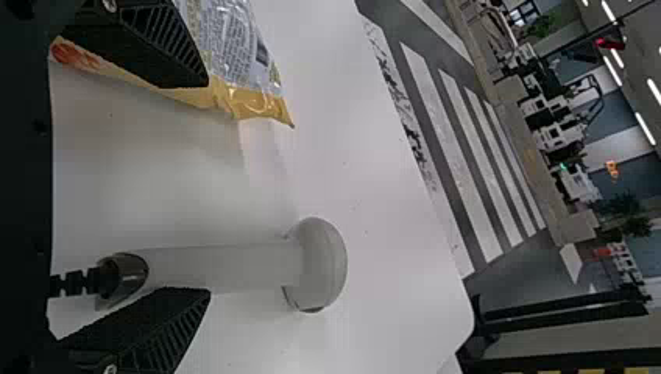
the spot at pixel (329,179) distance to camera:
0.387 m.
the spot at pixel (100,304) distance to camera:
0.185 m.
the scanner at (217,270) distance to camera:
0.208 m.
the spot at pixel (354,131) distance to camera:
0.471 m.
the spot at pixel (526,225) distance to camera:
4.422 m.
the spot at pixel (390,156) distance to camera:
0.524 m.
